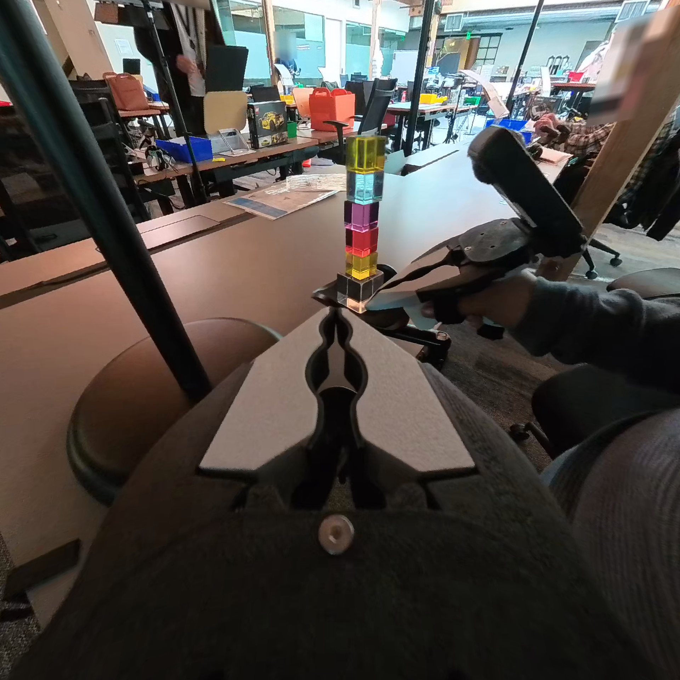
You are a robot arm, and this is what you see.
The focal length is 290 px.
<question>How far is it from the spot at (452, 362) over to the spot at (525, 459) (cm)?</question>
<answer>154.6 cm</answer>
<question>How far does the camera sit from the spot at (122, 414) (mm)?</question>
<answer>284 mm</answer>
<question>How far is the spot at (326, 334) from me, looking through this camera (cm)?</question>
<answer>11.6 cm</answer>
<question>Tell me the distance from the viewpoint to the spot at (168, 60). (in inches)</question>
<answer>61.9 in</answer>
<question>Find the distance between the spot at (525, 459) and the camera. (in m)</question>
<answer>0.067 m</answer>
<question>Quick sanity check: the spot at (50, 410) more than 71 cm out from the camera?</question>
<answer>no</answer>
